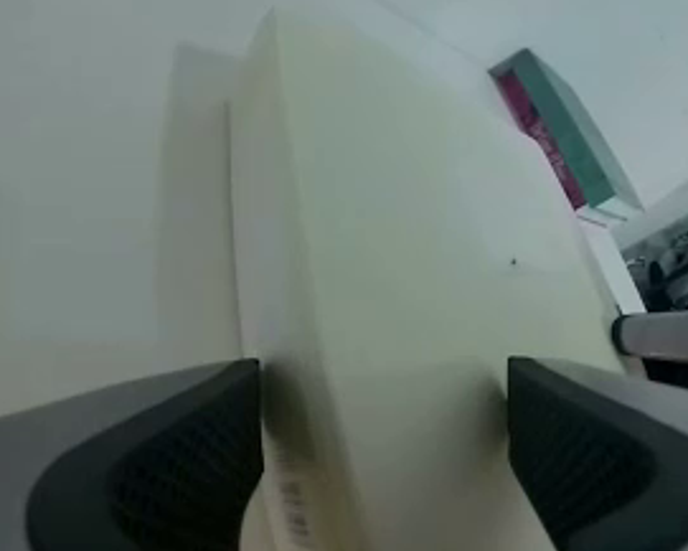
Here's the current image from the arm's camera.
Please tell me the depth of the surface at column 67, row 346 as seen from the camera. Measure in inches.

Approximately 4.7 inches

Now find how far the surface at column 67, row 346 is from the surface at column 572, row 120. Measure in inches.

Approximately 20.0 inches

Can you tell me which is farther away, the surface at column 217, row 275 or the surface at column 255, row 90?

The surface at column 217, row 275

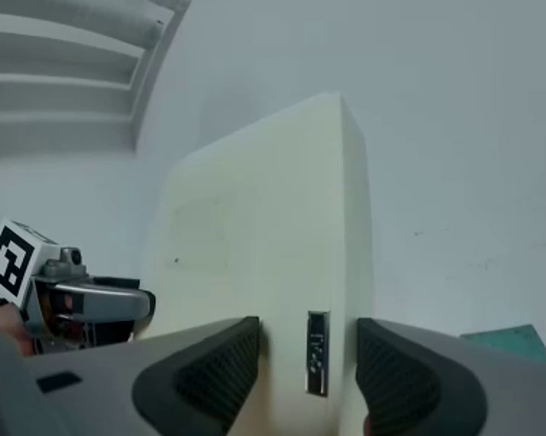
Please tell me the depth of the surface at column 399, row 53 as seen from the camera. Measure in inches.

Approximately 12.3 inches

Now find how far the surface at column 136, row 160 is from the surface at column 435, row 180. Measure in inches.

Approximately 44.1 inches

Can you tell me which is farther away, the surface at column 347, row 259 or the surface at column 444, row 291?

The surface at column 444, row 291

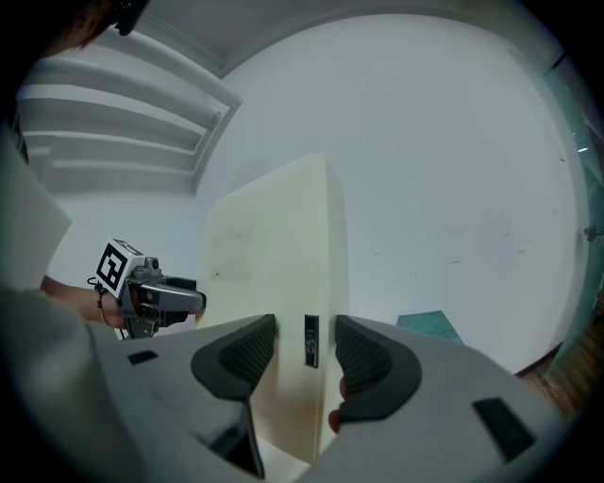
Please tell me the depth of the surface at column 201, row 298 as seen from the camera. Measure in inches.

Approximately 6.1 inches

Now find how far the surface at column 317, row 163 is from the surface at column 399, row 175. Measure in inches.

Approximately 17.0 inches

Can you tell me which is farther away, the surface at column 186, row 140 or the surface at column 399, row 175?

The surface at column 186, row 140

